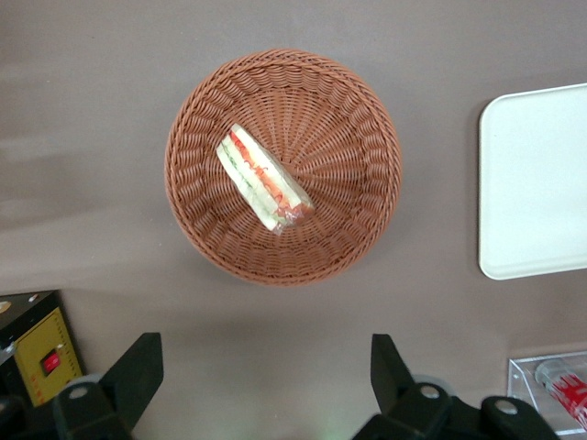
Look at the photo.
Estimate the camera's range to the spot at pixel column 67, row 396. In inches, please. 4.0
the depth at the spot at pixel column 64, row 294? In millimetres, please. 540
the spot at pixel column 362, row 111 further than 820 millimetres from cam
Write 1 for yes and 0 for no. 0
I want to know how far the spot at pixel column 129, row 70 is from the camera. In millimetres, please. 452
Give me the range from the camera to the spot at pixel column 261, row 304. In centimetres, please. 55.0
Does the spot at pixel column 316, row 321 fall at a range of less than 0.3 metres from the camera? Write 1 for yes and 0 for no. 0
